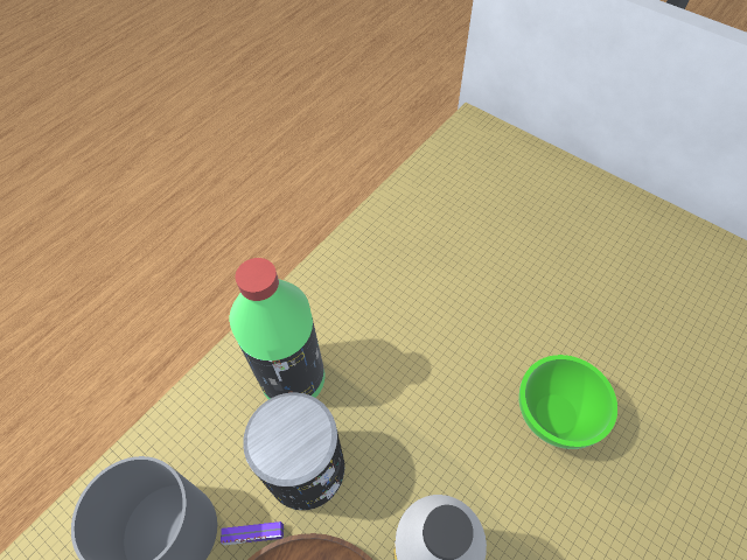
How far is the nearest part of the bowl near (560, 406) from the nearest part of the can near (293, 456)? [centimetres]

16.9 cm

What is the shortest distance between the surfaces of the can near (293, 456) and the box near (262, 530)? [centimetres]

1.4 cm

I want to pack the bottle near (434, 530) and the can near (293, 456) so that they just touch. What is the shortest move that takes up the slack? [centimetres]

6.8 cm

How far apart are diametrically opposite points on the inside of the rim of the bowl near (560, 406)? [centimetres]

7.9 cm

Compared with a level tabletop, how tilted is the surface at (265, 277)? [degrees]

0°

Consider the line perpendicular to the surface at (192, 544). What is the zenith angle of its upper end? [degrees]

89°

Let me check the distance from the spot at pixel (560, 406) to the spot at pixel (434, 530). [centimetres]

26.3 cm

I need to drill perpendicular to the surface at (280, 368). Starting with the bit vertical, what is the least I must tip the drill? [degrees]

90°

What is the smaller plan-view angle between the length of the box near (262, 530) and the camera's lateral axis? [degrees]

6°

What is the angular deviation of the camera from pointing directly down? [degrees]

32°

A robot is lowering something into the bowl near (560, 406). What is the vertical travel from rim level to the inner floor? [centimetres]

4.3 cm

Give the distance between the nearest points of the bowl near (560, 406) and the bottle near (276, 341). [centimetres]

19.0 cm

